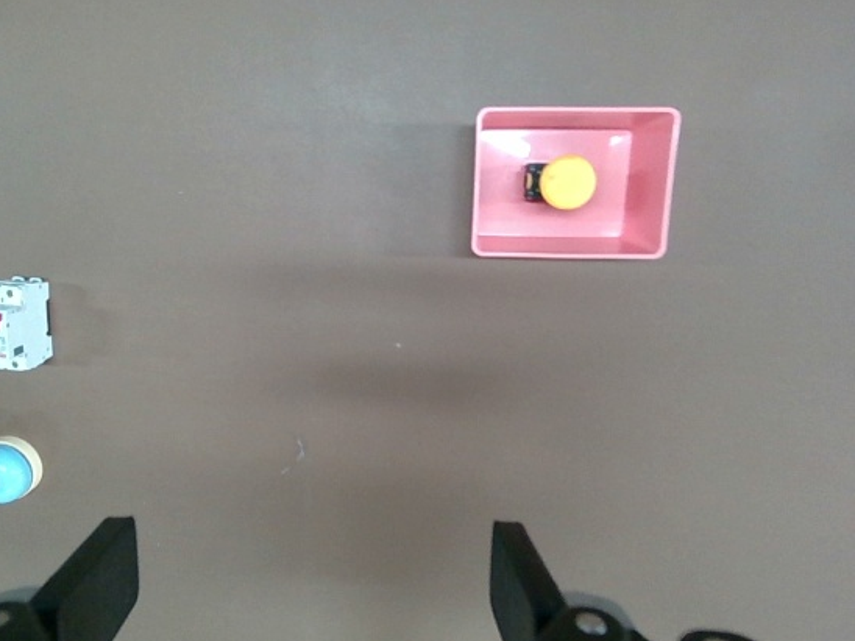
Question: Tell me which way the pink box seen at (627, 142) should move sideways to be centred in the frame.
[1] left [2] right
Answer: 1

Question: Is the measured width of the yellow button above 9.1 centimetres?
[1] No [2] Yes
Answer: 1

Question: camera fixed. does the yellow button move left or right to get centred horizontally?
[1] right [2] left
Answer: 2

